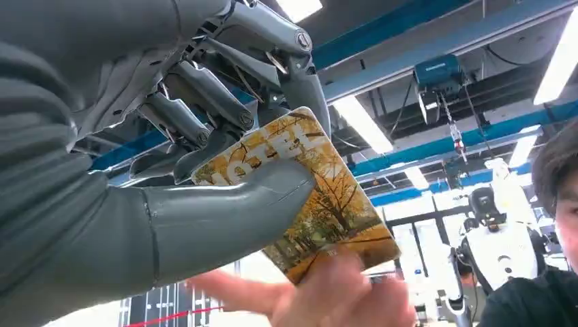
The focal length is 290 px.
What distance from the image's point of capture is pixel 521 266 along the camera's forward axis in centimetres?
147.7

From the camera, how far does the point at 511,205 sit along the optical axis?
5.271ft
